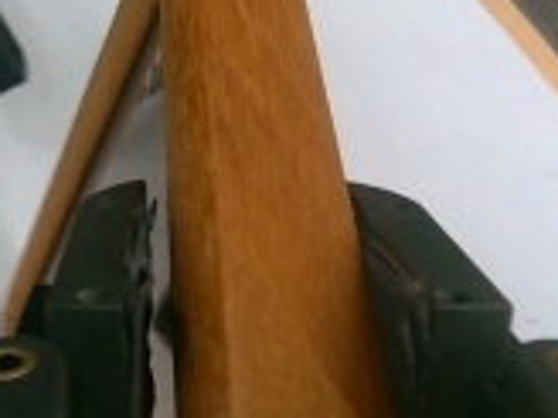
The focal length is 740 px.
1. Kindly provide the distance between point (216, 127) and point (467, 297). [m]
About 0.037 m
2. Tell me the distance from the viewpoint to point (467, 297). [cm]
About 7.9 cm
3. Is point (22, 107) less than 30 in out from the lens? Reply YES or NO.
YES
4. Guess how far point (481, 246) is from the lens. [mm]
About 359 mm
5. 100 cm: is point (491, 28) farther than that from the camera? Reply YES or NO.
NO
